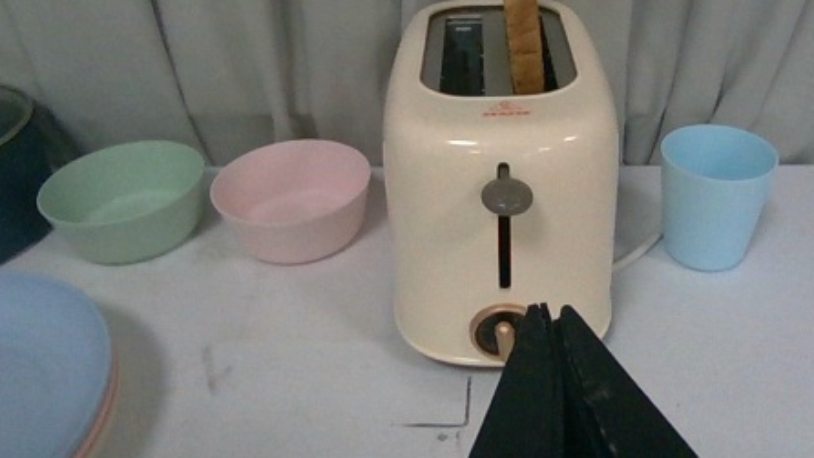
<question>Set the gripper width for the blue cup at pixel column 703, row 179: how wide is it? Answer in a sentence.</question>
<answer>Measured across, the blue cup at pixel column 703, row 179 comes to 7 centimeters.</answer>
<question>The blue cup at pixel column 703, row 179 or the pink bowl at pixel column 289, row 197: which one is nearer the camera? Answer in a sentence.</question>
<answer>In the depth comparison of the blue cup at pixel column 703, row 179 and the pink bowl at pixel column 289, row 197, the closer one is the blue cup.</answer>
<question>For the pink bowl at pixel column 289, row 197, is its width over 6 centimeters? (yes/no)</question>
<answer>Yes.</answer>
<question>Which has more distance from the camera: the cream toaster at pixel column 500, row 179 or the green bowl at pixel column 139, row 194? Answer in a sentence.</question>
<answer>Ranking the green bowl at pixel column 139, row 194 and the cream toaster at pixel column 500, row 179 by depth, the farther comes out as the green bowl.</answer>
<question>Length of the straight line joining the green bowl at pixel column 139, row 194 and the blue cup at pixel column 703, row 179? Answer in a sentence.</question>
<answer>A string stretched from the green bowl at pixel column 139, row 194 to the blue cup at pixel column 703, row 179 would measure 44 centimeters.</answer>
